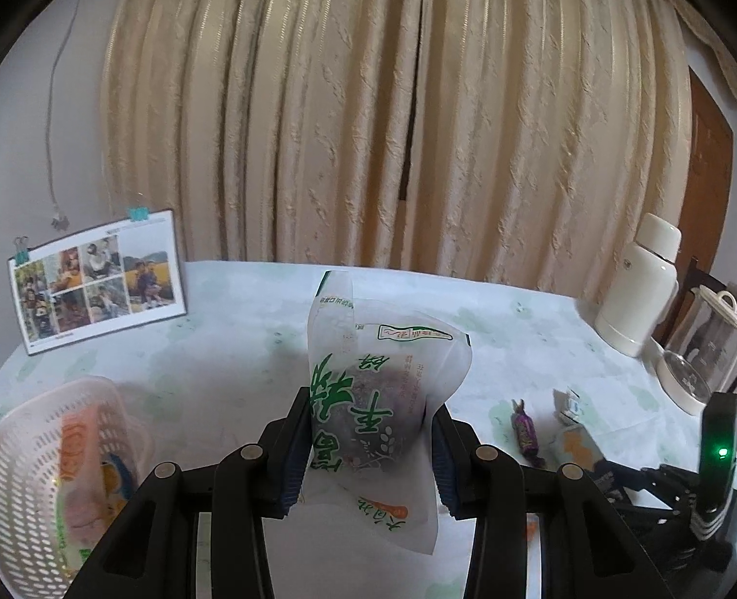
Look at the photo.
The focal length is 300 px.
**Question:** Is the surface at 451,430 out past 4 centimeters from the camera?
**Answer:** yes

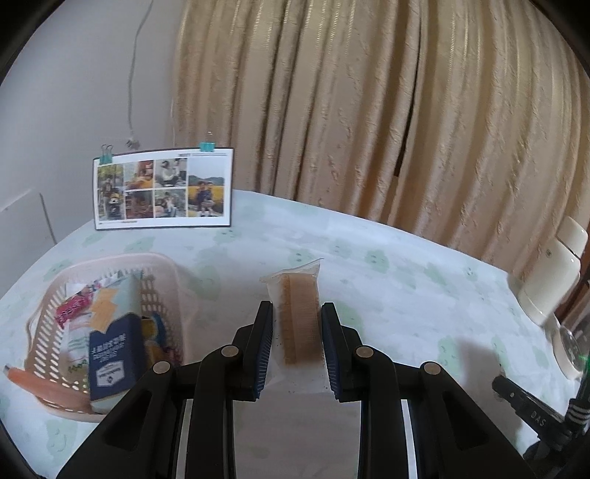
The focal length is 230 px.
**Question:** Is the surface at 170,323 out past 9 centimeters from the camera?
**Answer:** yes

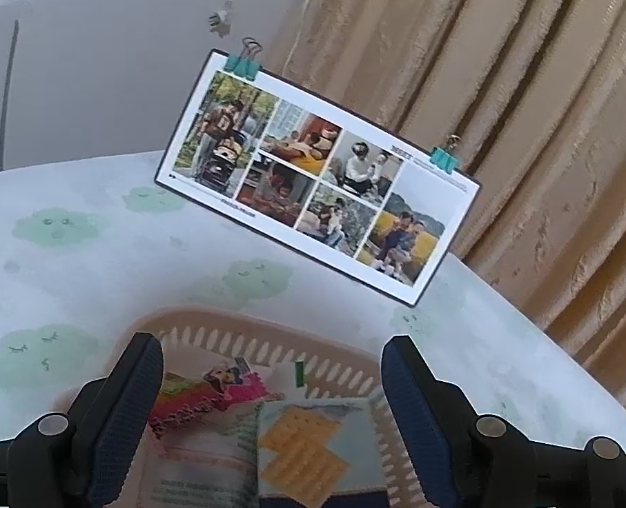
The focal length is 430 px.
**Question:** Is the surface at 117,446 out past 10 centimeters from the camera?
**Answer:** no

